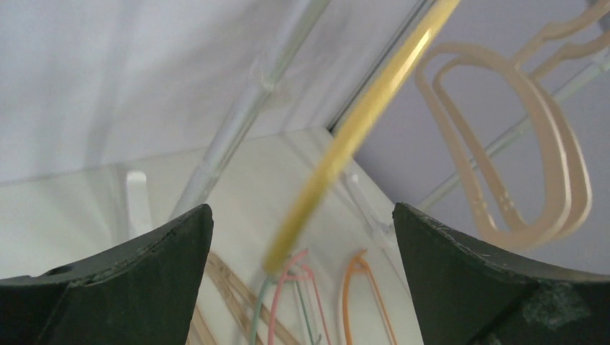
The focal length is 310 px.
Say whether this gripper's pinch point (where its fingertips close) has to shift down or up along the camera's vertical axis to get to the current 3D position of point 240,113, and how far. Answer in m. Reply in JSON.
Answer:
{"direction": "up", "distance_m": 0.065}

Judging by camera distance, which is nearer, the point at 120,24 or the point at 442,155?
the point at 120,24

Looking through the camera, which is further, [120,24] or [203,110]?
[203,110]

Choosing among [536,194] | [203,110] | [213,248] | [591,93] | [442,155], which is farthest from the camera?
[442,155]

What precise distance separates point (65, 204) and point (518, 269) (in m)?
0.55

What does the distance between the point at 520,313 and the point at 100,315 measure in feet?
0.29

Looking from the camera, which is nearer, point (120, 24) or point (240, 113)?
point (240, 113)

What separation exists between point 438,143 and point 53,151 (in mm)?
805

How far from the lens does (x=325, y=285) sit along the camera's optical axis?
58.0cm

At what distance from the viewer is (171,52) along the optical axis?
1.412 ft

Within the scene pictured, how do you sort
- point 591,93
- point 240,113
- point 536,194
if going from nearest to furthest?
1. point 240,113
2. point 591,93
3. point 536,194

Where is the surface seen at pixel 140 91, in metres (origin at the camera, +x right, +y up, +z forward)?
(-0.242, 0.120, 0.447)

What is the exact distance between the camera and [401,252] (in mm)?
138

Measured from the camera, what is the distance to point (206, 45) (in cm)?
46.1

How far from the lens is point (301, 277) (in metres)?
0.56

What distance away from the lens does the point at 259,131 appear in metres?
0.75

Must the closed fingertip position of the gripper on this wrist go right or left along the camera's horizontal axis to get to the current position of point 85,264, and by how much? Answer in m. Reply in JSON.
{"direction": "left", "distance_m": 0.056}

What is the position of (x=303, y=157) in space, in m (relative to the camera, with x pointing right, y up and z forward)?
(-0.009, 0.042, 0.805)

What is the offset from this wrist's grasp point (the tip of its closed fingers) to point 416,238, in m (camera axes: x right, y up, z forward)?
(0.044, -0.007, -0.031)

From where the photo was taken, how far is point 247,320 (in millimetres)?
460

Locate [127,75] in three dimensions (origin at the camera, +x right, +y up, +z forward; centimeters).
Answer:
(-24.2, 13.4, 41.5)

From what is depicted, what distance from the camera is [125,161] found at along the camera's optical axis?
534 mm

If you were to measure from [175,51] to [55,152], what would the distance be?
22.4 centimetres

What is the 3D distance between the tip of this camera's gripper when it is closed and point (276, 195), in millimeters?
522

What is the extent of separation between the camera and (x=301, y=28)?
0.683 ft

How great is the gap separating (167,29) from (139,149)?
0.23 metres

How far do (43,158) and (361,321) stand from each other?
572 millimetres
